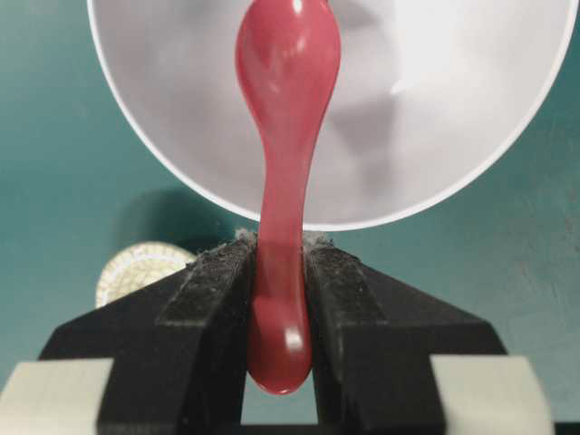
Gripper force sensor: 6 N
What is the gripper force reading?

6 N

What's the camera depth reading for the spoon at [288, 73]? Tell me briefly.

Around 0.168 metres.

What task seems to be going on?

Moving a spoon at a bowl

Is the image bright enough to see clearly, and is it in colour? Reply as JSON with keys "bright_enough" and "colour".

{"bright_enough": true, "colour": true}

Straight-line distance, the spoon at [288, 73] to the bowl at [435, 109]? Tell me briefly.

Approximately 0.075 metres.

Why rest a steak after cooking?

Resting helps the steak keep its juices when it is cut.

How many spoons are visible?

There is one spoon.

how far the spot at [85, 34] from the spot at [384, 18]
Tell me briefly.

~0.135 metres

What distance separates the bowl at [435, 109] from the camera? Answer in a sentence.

It's about 0.219 metres away.

